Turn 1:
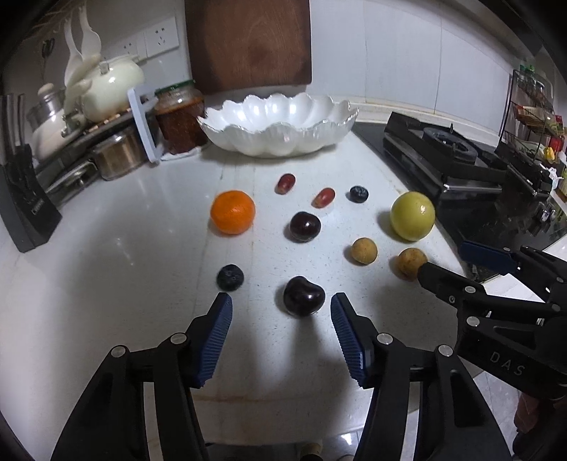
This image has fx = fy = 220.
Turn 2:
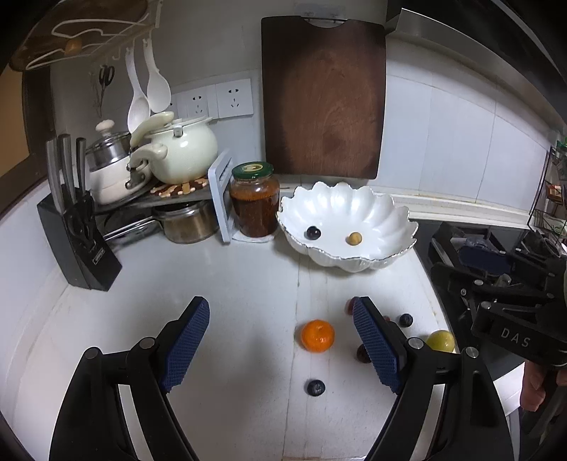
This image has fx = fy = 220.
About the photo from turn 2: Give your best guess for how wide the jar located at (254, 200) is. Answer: Around 3.7 inches across.
